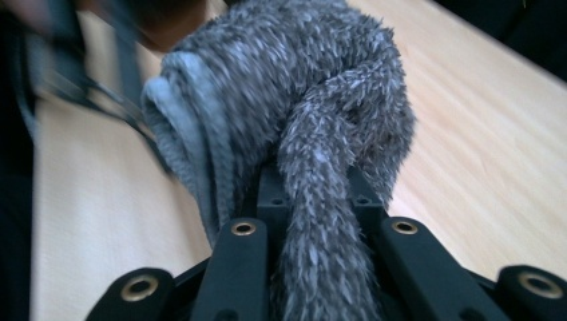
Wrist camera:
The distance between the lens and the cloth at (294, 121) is 9cm.
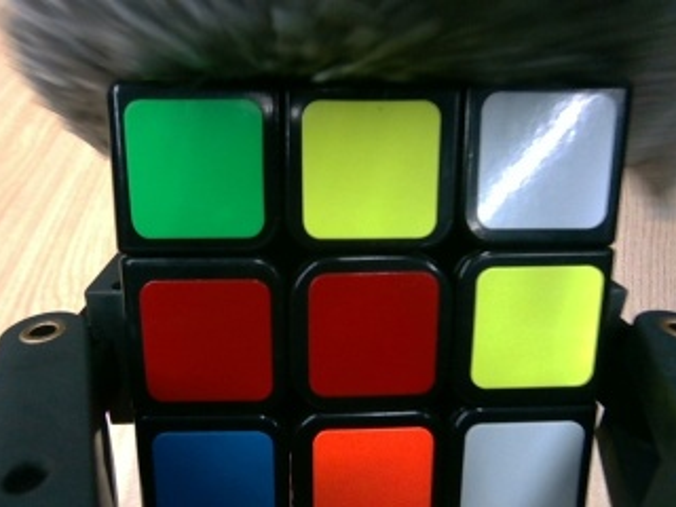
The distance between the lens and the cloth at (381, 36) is 7cm.
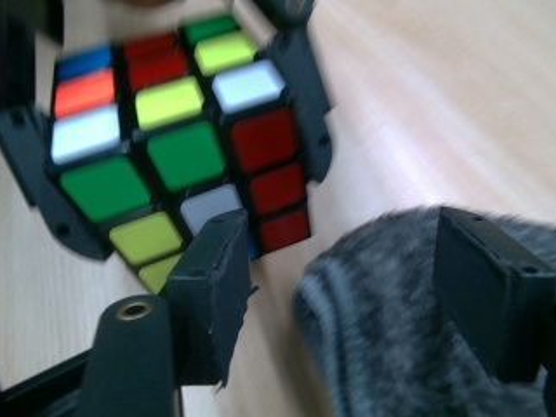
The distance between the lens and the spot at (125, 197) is 9cm.
